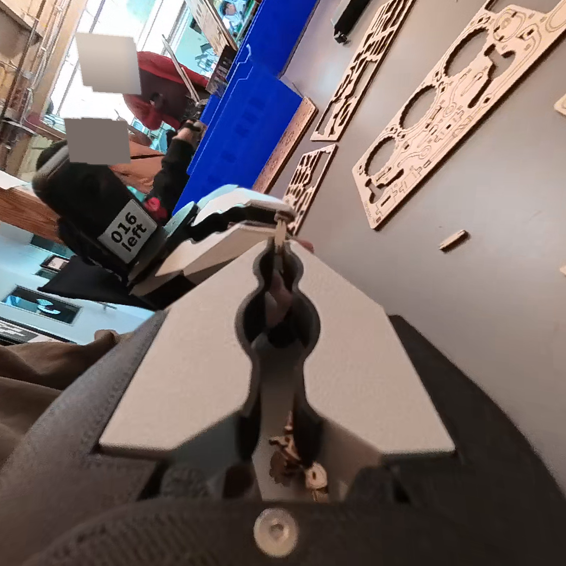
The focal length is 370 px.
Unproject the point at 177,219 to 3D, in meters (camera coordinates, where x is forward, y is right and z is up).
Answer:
(0.269, -0.077, 0.047)

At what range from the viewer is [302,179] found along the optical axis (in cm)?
42.4

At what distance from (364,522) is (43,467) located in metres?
0.05

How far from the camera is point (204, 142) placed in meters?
0.76

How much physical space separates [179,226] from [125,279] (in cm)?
9.0

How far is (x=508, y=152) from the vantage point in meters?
0.18

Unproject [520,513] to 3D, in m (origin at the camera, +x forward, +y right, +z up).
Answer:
(0.057, 0.035, -0.034)

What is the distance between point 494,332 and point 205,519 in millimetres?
139

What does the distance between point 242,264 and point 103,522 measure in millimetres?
75

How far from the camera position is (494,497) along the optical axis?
0.192 ft

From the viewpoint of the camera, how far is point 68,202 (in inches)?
9.27

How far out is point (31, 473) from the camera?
61 mm

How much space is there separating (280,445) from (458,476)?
0.17m

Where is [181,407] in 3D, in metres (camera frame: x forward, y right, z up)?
(0.071, -0.019, -0.024)

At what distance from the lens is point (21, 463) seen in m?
0.06

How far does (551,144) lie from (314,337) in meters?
0.15

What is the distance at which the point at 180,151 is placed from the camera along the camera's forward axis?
93.6 centimetres

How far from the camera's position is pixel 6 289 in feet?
14.46
